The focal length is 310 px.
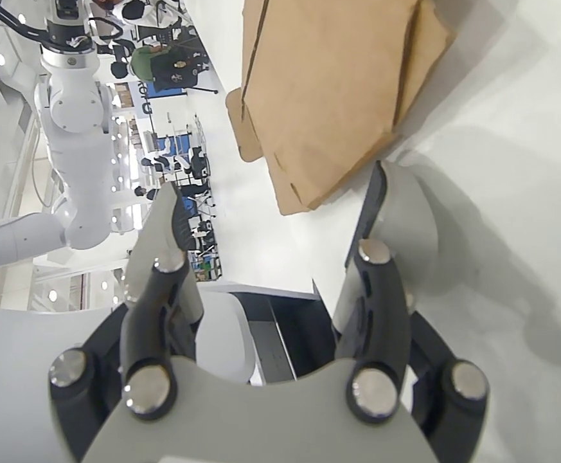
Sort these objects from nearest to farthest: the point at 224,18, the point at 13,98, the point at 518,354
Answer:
the point at 518,354, the point at 224,18, the point at 13,98

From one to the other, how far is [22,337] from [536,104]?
552 mm

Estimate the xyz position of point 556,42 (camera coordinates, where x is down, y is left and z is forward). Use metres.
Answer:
(-0.041, -0.061, 0.063)

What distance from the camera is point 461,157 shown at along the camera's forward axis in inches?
3.69

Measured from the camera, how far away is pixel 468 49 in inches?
3.24

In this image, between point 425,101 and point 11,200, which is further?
point 11,200

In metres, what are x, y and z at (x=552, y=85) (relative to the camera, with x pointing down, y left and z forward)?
(-0.032, -0.062, 0.067)

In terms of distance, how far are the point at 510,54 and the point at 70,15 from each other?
0.49 metres

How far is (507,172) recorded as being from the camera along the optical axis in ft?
0.27

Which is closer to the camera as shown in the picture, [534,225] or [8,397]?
[534,225]

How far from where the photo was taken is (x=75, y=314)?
0.46 metres

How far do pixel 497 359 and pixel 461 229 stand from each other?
42 millimetres

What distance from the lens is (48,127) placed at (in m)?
0.44

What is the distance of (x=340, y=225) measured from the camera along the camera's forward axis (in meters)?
0.18

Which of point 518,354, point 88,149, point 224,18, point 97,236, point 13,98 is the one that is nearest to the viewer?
point 518,354

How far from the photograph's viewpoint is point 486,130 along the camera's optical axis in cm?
8.4

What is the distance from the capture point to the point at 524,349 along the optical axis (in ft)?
0.31

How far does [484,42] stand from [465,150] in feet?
0.10

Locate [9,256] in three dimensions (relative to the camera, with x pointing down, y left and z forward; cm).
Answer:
(5.3, 51.1, 54.2)

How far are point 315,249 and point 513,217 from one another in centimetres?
14.3

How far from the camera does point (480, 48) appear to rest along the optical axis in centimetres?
7.8

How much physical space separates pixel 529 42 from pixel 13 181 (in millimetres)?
7584

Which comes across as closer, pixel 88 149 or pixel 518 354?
pixel 518 354
